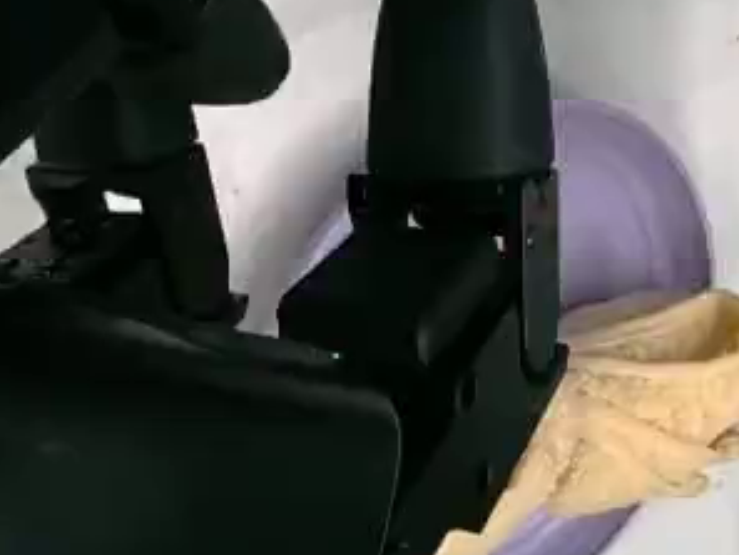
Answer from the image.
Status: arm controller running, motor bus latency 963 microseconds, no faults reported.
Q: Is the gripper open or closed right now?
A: It looks open, with a clear gap between its two black fingers.
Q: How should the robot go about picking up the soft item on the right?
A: Pinch a raised fold of the fabric and lift it slowly so it doesn't drag anything along.
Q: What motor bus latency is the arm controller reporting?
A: 963 microseconds
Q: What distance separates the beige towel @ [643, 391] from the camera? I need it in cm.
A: 34.2
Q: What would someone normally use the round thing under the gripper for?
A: Serving or holding food
